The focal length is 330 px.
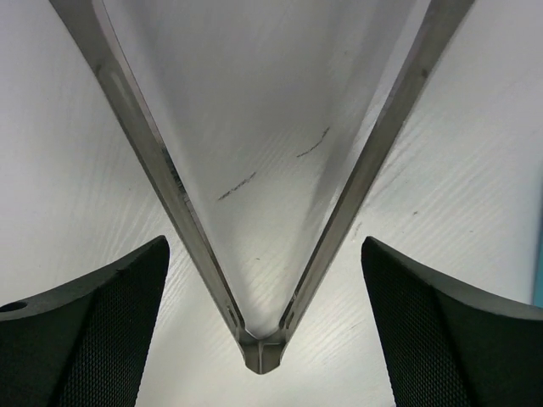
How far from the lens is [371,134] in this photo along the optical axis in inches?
5.54

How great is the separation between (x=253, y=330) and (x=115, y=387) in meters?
0.129

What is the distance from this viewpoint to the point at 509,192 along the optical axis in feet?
0.511

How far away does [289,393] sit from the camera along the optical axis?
10.55 inches

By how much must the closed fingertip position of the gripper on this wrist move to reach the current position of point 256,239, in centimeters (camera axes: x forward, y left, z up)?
(2.5, 0.5, 0.0)

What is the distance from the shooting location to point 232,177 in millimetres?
154

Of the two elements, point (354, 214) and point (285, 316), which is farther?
point (285, 316)

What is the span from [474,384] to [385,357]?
0.055m

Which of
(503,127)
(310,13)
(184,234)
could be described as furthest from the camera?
(184,234)

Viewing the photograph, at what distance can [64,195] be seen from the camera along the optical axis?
161 millimetres

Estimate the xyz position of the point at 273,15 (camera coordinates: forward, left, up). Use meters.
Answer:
(0.117, 0.000, 0.067)

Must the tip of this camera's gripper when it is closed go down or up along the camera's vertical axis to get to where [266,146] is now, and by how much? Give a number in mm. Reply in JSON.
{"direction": "up", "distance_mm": 44}

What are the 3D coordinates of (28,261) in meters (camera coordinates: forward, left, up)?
(0.188, 0.139, -0.032)

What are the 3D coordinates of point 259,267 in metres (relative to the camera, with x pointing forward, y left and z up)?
(0.186, 0.007, -0.035)

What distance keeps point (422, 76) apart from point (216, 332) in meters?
0.190

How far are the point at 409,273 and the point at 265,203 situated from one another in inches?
3.05

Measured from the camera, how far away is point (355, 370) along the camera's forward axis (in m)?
0.246

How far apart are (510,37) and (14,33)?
0.181 metres

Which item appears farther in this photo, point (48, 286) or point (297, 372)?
point (297, 372)

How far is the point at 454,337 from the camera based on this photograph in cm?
7.9

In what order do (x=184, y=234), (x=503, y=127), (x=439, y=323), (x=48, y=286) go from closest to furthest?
(x=439, y=323), (x=503, y=127), (x=184, y=234), (x=48, y=286)

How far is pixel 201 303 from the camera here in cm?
20.5

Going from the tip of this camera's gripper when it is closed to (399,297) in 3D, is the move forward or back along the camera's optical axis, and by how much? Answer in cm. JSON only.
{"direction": "back", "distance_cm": 3.8}

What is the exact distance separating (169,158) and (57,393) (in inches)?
3.86

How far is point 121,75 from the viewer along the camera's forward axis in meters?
0.129

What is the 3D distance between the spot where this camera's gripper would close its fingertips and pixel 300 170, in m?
0.038

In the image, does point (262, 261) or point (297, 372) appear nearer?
point (262, 261)
